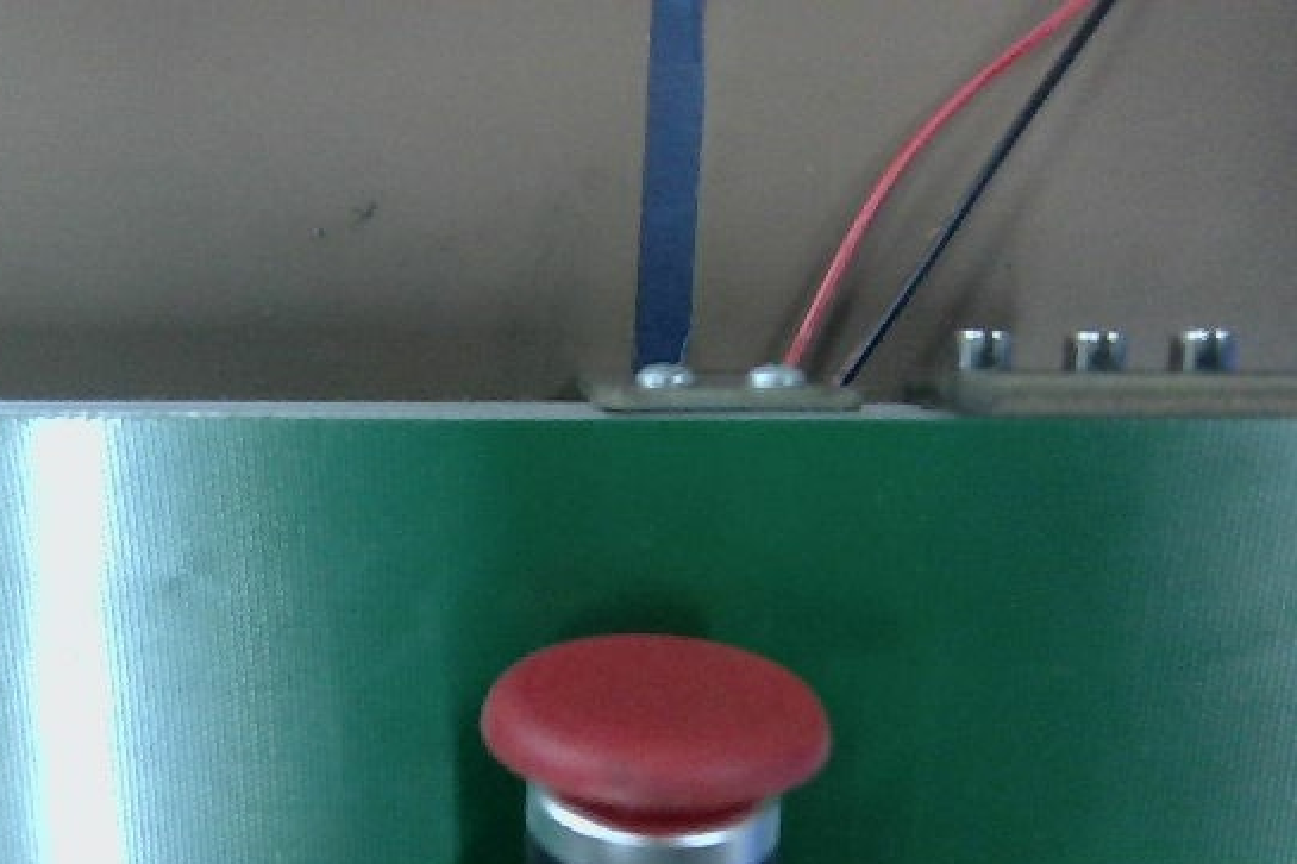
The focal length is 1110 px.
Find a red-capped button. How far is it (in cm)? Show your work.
Pixel: (655, 731)
Edge pixels: (484, 733), (829, 733)
Size in the image = 829 - 484 = 345 px
Actual size ≈ 4.1 cm
Depth = focal length · actual size / size in the image = 1110 · 4.1 / 345 = 13.2 cm
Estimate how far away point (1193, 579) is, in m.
0.143
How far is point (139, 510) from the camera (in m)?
0.145
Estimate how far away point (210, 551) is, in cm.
14.6
